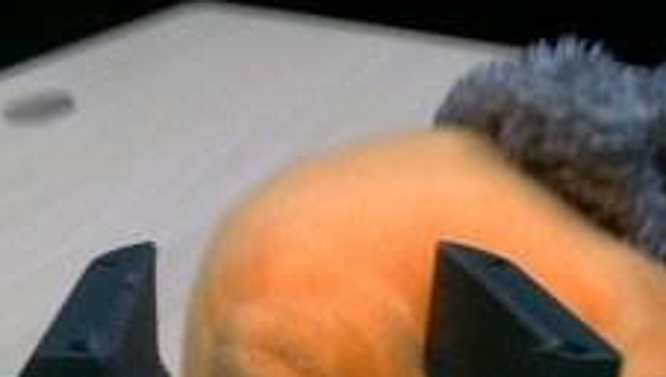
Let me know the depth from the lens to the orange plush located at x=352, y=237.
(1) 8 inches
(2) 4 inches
2

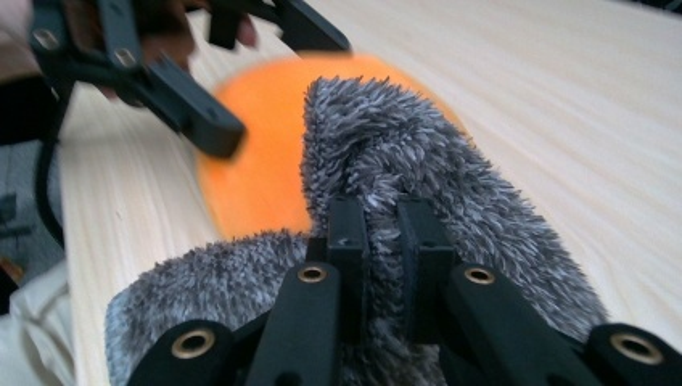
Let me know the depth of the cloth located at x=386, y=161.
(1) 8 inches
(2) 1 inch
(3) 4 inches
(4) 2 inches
3

